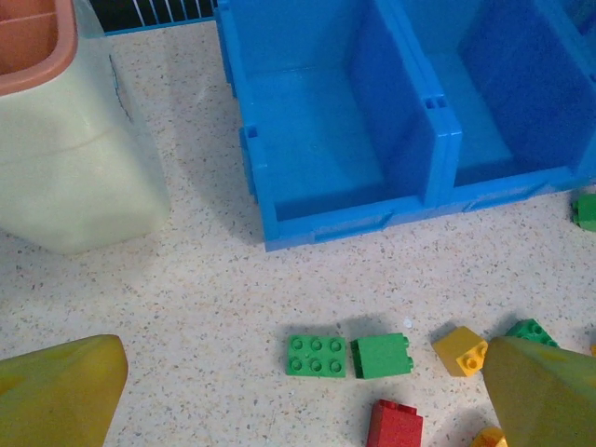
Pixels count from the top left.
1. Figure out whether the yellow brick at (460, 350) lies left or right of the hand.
right
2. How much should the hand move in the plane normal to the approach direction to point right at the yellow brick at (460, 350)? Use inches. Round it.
The gripper should go 5 inches to the right and 6 inches down.
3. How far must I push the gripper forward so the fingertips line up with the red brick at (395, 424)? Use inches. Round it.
4 inches along the approach axis.
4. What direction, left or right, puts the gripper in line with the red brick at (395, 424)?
Pretty sure it's right.
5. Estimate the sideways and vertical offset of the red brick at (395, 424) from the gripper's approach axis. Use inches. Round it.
To center the red brick at (395, 424) on the tool axis, the gripper moves 3 inches to the right and 7 inches down.
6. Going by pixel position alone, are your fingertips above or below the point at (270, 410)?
In the image, the fingertips are above the point at (270, 410).
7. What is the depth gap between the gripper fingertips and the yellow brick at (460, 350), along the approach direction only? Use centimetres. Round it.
Close to 15 centimetres.
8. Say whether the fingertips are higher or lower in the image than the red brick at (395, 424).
In the image, the fingertips appear higher than the red brick at (395, 424).
